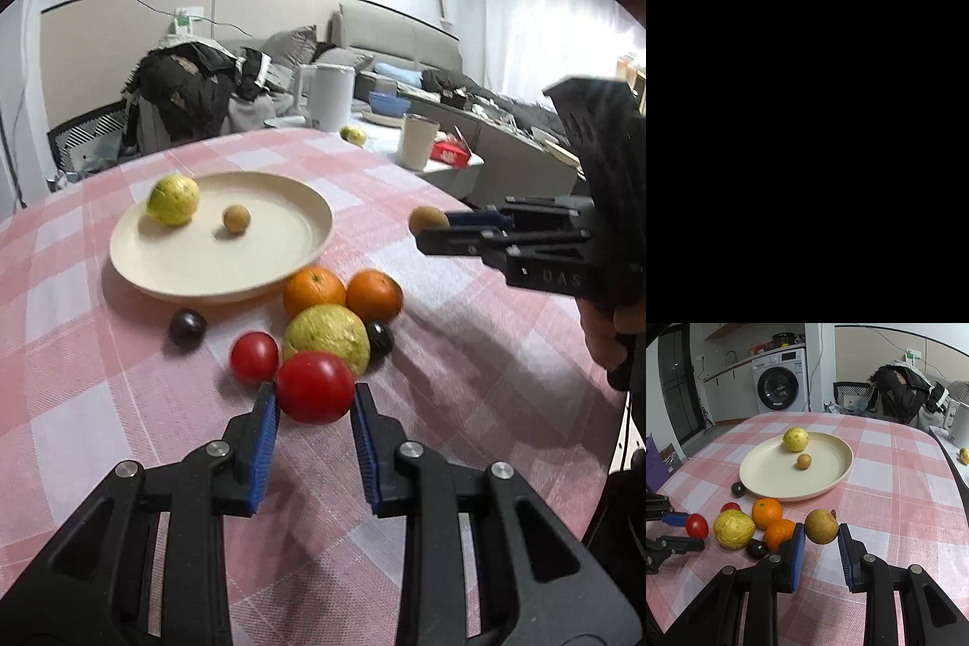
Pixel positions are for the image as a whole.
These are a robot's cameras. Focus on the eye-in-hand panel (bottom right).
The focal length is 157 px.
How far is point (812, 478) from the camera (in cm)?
24.2
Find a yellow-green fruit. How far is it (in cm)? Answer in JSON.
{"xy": [795, 440], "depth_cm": 27.8}
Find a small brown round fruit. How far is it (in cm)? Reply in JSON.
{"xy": [821, 526], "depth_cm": 10.4}
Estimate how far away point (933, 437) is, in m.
0.600
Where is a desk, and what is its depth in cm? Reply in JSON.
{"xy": [902, 492], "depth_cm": 21.2}
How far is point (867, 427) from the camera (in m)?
0.390
